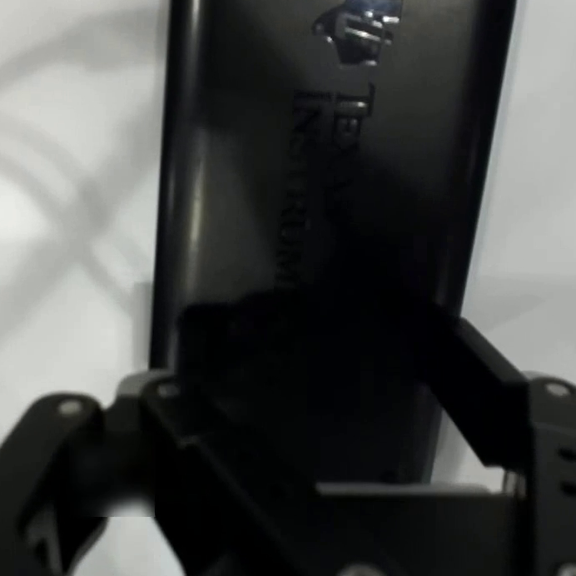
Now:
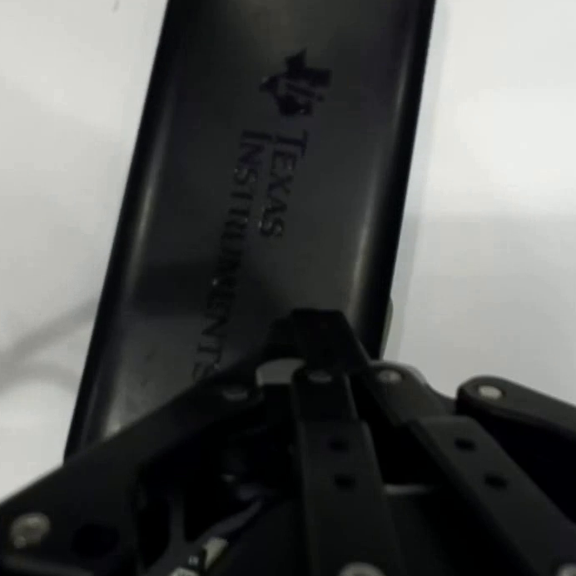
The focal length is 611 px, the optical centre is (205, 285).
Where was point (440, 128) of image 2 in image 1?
out of view
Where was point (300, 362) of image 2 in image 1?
on the gripper
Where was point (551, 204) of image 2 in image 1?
out of view
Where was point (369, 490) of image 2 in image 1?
on the gripper
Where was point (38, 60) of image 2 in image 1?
out of view
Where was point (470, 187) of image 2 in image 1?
out of view
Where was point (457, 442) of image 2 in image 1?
on the gripper
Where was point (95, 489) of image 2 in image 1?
on the gripper
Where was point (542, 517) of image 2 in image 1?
on the gripper
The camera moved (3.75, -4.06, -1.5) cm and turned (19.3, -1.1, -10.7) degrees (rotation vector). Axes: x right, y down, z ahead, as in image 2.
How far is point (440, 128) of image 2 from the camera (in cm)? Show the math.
In image 1: out of view, so can't triangulate
Depth by eye ≈ 19.5 cm
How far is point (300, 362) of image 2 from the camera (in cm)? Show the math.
In image 1: it moves with the camera, so can't triangulate
Depth by eye ≈ 13.8 cm
